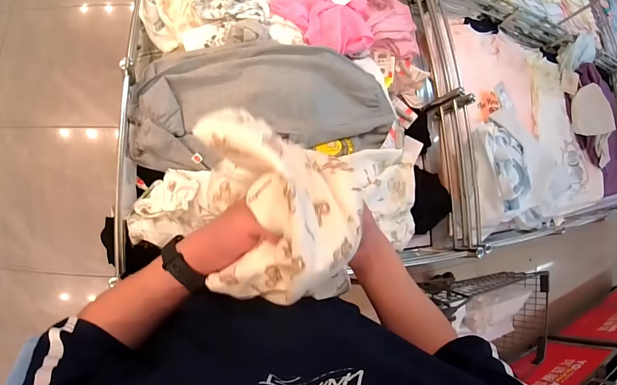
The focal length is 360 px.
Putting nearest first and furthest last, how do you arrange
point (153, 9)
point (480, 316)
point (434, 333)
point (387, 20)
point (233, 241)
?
point (233, 241)
point (434, 333)
point (153, 9)
point (387, 20)
point (480, 316)

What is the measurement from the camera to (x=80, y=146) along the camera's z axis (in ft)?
4.020

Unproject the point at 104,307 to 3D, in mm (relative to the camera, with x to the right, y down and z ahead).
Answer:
(-214, 130, 331)

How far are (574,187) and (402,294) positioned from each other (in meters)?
1.209

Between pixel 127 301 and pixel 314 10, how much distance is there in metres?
0.661

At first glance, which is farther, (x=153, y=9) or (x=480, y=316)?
(x=480, y=316)

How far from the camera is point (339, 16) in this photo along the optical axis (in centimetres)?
71.5

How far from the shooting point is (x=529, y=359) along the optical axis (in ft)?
4.175

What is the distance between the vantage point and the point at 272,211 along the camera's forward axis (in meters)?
0.299

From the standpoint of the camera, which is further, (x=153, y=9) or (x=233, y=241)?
(x=153, y=9)

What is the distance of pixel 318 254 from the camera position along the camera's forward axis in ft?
1.041

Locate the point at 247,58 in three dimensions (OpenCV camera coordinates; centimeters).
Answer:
(-10.8, -24.2, 61.6)

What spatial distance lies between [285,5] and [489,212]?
700 mm

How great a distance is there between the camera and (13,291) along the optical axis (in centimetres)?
108.3

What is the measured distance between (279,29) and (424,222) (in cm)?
56.2

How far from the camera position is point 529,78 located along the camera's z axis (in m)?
1.101

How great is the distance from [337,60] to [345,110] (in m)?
0.099

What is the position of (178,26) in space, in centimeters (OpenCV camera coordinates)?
(-24.6, -31.6, 60.8)

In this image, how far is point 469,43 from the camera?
100.3 cm

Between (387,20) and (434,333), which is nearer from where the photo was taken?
(434,333)

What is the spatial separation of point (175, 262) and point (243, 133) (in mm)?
151

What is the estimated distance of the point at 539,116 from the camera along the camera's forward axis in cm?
111.1

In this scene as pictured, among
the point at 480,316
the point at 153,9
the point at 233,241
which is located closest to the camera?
the point at 233,241
